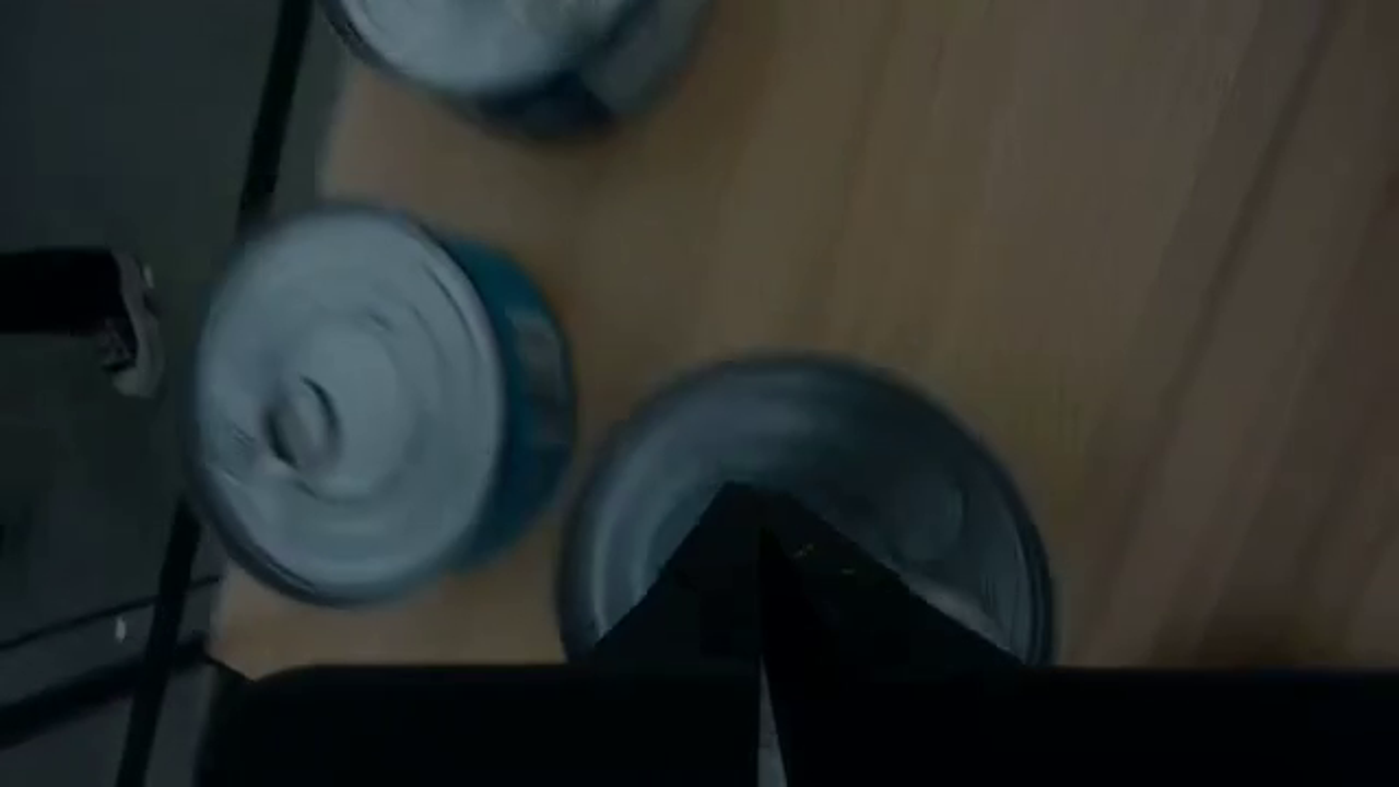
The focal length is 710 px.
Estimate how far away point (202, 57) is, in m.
1.103
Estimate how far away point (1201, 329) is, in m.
0.164
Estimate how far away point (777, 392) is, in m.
0.115
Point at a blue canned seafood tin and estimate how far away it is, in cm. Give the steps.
Location: (381, 429)
Edge pixels: (382, 213), (382, 597)
Span in pixels = 597 - 213 = 384 px
Real span ≈ 7.7 cm
Depth = focal length * real span / span in pixels = 710 * 7.7 / 384 = 14.2 cm
